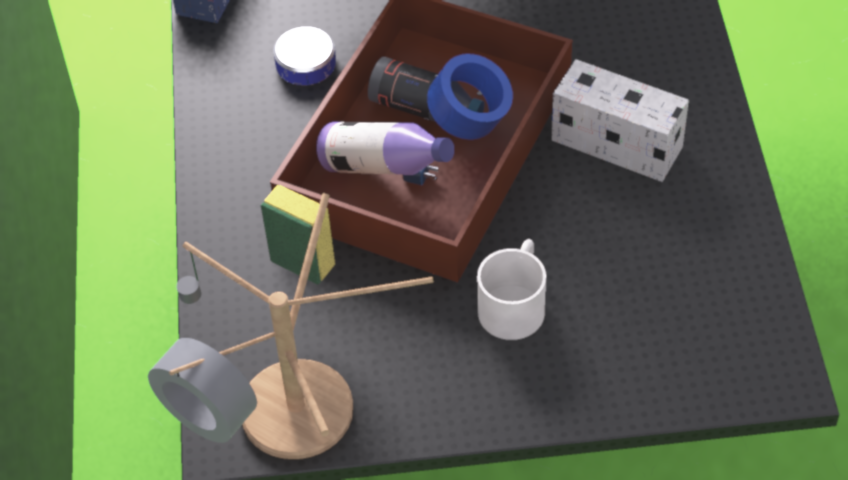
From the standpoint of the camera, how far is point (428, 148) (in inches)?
86.18

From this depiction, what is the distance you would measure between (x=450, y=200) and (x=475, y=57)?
7.56 inches

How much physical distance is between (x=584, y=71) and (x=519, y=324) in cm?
37.5

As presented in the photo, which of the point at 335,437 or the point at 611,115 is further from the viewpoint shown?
the point at 611,115

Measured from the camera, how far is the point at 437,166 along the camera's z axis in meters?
2.323

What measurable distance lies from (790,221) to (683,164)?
0.796m

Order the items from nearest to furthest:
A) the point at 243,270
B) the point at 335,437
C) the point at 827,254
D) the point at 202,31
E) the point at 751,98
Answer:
1. the point at 335,437
2. the point at 243,270
3. the point at 202,31
4. the point at 827,254
5. the point at 751,98

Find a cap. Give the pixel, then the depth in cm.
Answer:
(188, 289), 199.5 cm

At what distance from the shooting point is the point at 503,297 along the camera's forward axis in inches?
86.18

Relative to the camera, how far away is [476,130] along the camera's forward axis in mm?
2283

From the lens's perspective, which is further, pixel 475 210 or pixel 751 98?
pixel 751 98

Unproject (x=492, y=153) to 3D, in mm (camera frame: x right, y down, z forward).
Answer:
(91, -115, 2334)

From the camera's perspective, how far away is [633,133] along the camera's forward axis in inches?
88.75

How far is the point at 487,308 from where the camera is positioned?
2125mm

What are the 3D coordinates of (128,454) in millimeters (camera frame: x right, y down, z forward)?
(-474, 344, 2809)

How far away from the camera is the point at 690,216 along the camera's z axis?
2262mm

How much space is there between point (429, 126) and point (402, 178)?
0.318 ft

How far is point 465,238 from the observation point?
2.176 m
